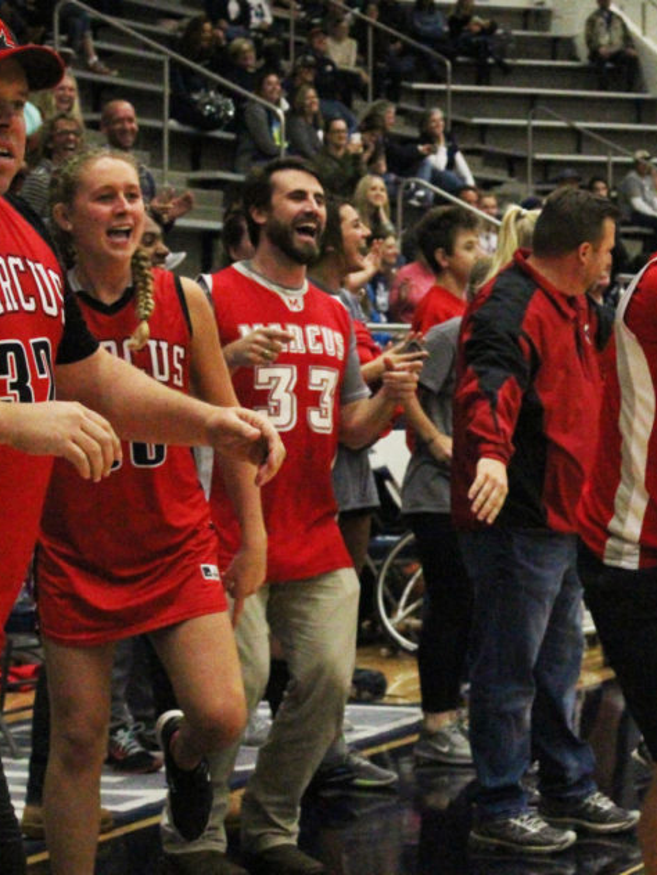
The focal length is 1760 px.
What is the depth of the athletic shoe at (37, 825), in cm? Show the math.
Opposite edges: (19, 822), (114, 822)
Actual size parallel to the image plane ≈ 28.2 cm
Size in the image = 114 - 19 = 95 px
Distance = focal length × actual size / size in the image = 1760 × 28.2 / 95 = 522.4 cm
